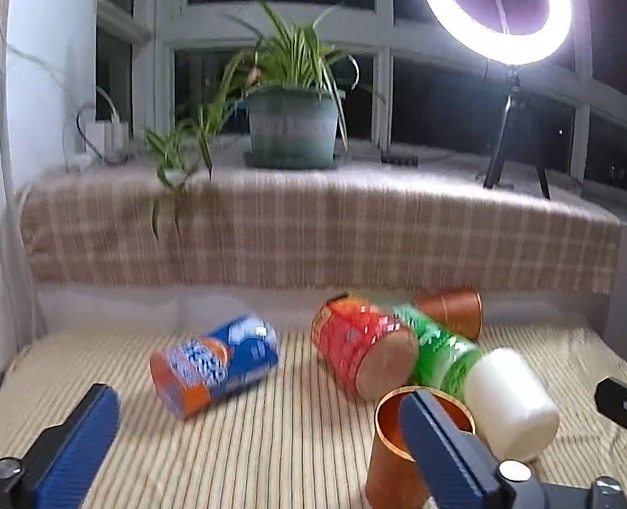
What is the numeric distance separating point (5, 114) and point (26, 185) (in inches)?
4.26

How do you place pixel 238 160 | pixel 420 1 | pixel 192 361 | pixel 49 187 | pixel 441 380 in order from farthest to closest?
pixel 420 1 → pixel 238 160 → pixel 49 187 → pixel 441 380 → pixel 192 361

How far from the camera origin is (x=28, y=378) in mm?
335

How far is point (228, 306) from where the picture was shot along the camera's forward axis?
0.48 metres

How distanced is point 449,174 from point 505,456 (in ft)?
1.58

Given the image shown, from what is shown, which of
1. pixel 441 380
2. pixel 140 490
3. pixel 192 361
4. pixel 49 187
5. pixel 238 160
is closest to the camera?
pixel 140 490

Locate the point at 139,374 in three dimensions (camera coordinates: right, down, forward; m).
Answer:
(-0.192, 0.133, 0.379)

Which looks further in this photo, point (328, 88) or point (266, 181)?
point (328, 88)

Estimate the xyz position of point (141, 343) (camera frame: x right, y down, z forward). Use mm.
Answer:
(-215, 112, 436)

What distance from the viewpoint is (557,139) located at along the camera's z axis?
1.28 metres

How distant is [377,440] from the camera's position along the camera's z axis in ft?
0.74

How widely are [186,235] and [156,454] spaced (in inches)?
10.21

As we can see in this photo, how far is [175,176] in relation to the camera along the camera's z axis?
1.371ft

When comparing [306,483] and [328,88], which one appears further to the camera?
[328,88]

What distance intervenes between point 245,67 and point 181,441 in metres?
0.47

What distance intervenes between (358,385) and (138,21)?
1.15 metres

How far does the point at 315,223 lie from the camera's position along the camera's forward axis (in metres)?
0.46

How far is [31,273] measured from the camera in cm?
42.5

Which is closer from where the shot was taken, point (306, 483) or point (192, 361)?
point (306, 483)

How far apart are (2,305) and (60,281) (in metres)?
0.09

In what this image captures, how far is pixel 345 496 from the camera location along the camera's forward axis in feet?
0.85

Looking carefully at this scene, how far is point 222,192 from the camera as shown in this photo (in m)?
0.43

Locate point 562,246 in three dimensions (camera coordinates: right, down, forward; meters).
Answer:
(0.394, -0.021, 0.508)
